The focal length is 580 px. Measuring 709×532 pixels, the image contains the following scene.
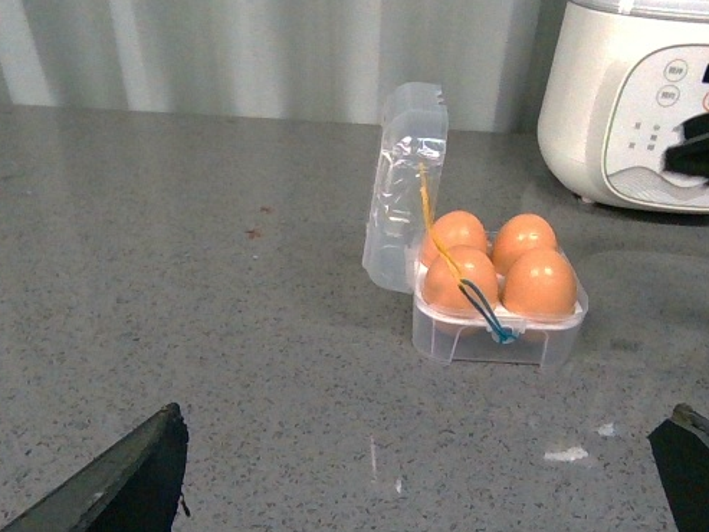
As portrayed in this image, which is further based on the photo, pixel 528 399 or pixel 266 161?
pixel 266 161

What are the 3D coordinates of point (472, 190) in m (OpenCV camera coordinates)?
(0.118, -0.075, 0.576)

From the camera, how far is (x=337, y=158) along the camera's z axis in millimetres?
658

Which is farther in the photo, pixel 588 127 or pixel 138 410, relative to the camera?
pixel 588 127

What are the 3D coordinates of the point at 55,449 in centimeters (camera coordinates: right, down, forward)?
(-13.7, 8.4, 25.9)

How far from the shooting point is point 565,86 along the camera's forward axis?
1.729ft

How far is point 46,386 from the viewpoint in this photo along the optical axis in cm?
29.8

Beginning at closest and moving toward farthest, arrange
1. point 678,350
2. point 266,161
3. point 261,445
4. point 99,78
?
point 261,445
point 678,350
point 266,161
point 99,78

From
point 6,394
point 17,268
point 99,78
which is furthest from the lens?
point 99,78

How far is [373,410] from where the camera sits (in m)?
0.288

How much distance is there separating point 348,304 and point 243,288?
0.074m

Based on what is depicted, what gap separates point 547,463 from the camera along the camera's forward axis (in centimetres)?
26.0

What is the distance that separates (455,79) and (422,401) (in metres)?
0.538

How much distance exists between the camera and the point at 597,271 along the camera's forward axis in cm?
43.7

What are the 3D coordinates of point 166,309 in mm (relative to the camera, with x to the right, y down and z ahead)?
(-120, 28, 367)

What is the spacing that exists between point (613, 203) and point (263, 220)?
31.5 centimetres

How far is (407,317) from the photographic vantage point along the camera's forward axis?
1.204 feet

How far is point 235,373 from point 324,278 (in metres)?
0.118

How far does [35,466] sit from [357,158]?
479 mm

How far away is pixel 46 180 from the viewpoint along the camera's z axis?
0.558 m

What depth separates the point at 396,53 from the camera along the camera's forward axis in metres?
0.722

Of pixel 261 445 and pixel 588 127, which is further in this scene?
pixel 588 127

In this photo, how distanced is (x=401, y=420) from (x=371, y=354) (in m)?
0.057
